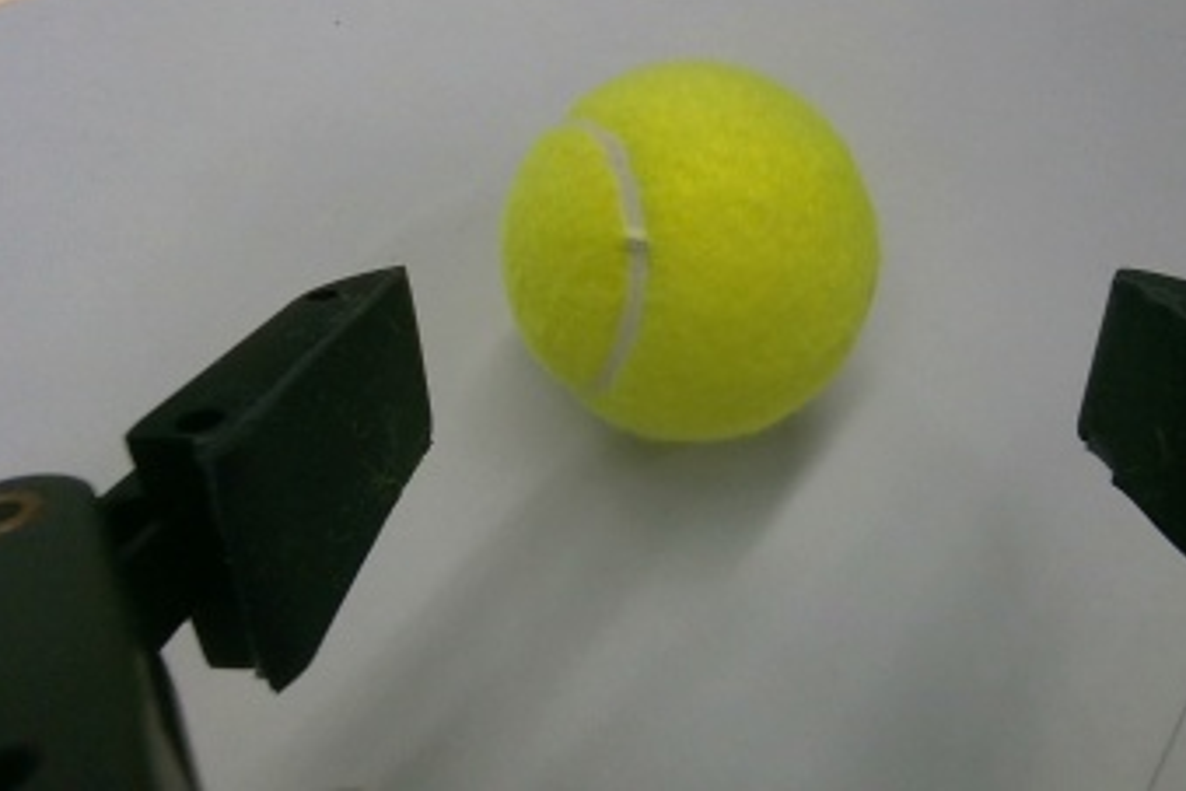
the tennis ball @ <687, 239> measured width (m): 0.06
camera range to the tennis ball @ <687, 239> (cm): 11
